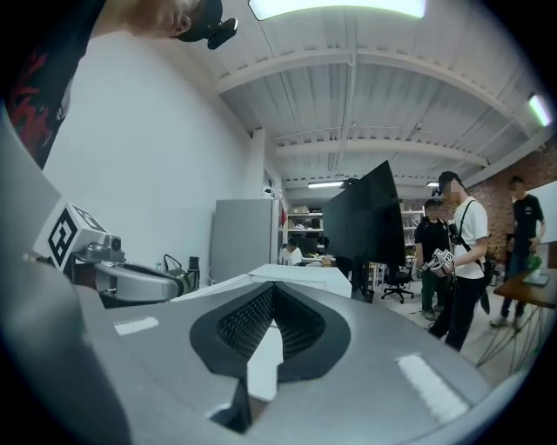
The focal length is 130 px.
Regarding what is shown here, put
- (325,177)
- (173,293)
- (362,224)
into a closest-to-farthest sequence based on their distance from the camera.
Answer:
(173,293)
(362,224)
(325,177)

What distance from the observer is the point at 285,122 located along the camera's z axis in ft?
5.934

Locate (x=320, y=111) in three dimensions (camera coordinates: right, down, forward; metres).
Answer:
(0.604, -1.533, 1.538)

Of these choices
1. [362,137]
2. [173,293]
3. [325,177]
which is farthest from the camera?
[325,177]

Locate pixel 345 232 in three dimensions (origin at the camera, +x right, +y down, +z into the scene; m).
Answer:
(0.713, 0.154, 1.319)

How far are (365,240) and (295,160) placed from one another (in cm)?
244.5

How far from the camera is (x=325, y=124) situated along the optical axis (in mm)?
1776

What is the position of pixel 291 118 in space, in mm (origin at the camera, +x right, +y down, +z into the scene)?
(203, -1518, 1718)

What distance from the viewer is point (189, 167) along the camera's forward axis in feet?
3.023

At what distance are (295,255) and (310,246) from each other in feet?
2.381

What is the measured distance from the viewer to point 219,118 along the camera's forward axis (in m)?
1.220

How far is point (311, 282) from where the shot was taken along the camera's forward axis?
1.658 feet

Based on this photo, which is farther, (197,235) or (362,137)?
(362,137)

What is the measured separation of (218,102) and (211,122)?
369mm

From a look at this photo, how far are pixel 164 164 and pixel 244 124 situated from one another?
5.299 feet

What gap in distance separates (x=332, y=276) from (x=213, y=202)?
1175mm

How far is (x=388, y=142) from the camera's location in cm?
177.3

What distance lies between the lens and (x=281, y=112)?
161.1 centimetres

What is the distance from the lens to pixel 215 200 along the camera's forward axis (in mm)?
1226

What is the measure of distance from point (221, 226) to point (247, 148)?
139.1cm

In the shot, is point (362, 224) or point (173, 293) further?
point (362, 224)

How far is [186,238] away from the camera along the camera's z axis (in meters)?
0.898

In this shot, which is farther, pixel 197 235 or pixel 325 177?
pixel 325 177
